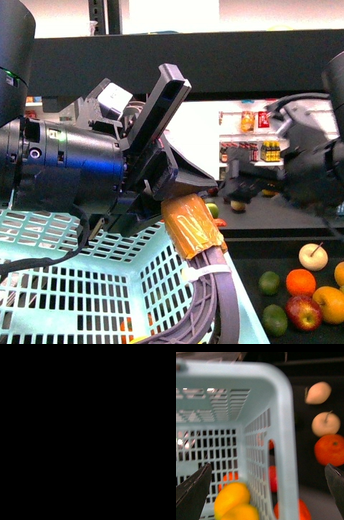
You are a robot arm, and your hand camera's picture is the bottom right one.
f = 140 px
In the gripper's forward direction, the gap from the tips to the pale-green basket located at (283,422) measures 0.067 m.
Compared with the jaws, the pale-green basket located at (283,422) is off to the right.
